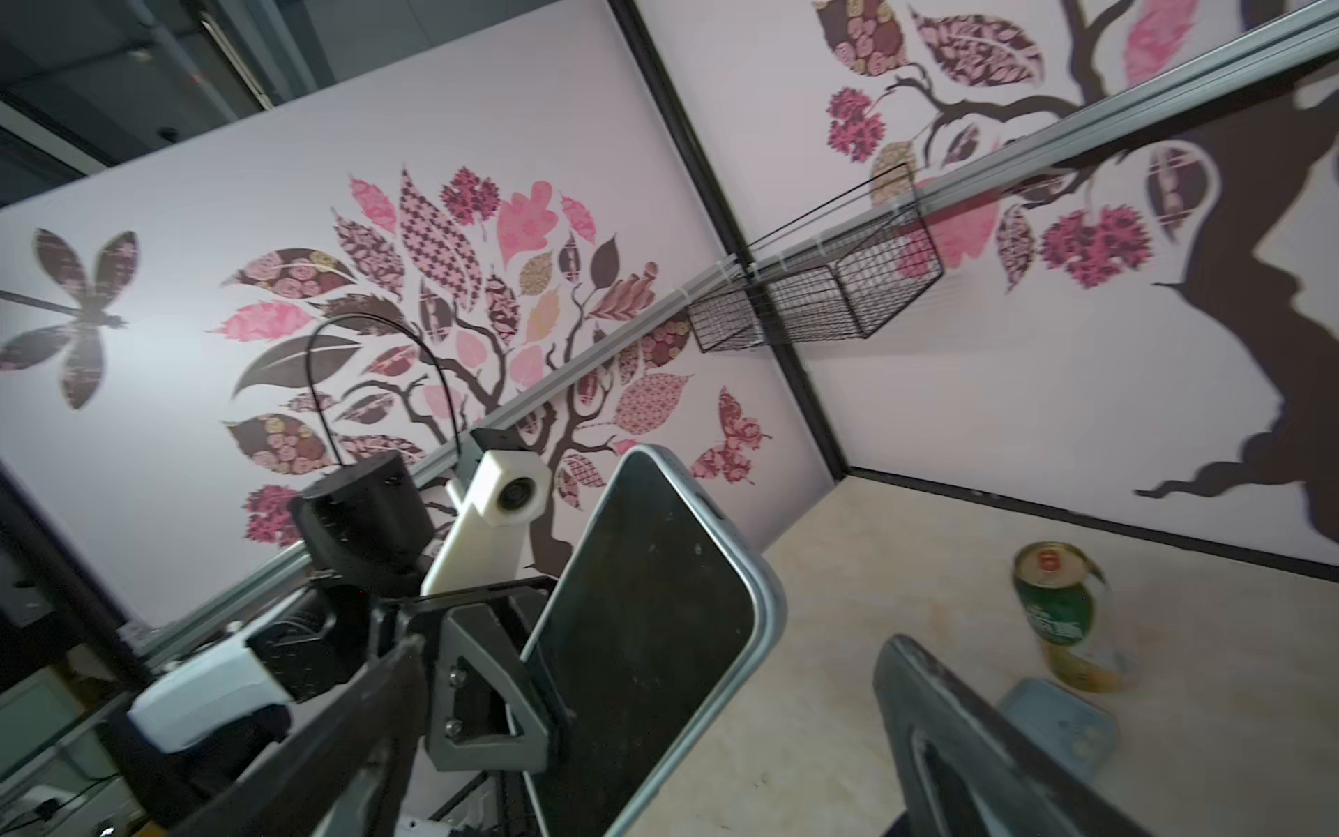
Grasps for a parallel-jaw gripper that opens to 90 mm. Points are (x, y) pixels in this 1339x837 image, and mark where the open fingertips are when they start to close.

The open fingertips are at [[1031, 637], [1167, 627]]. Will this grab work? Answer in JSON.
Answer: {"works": false, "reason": "slips"}

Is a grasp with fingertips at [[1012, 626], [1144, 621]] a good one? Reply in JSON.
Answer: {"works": false, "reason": "slips"}

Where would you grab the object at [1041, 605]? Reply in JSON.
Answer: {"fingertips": [[1005, 601], [1126, 590]]}

